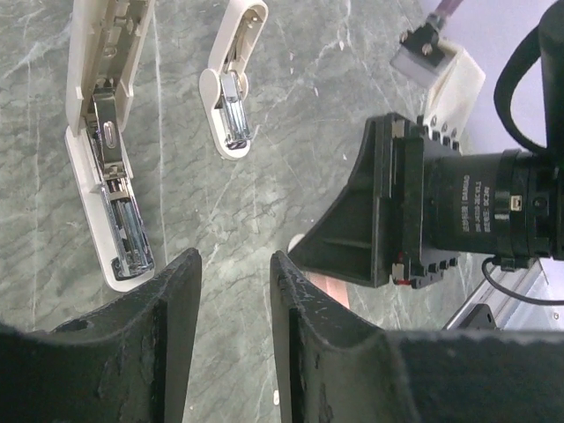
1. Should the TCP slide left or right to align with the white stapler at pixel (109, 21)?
Left
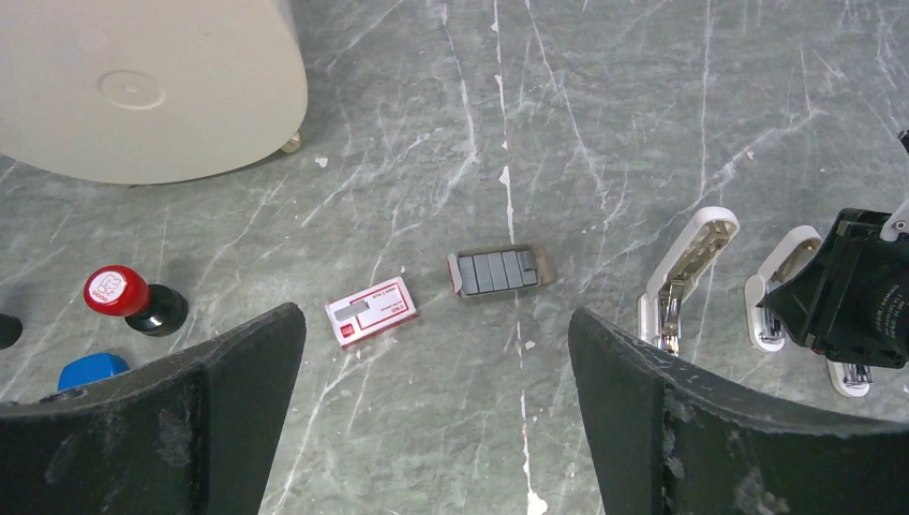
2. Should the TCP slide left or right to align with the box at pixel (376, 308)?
Left
